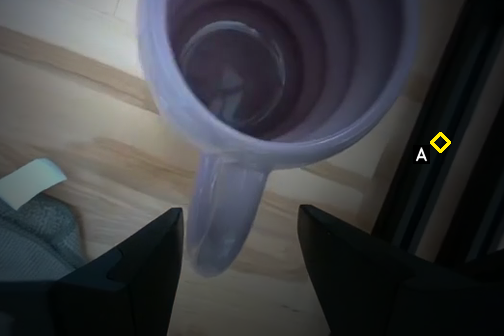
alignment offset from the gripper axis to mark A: 0.14 m to the right and 0.00 m up.
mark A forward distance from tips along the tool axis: 0.10 m.
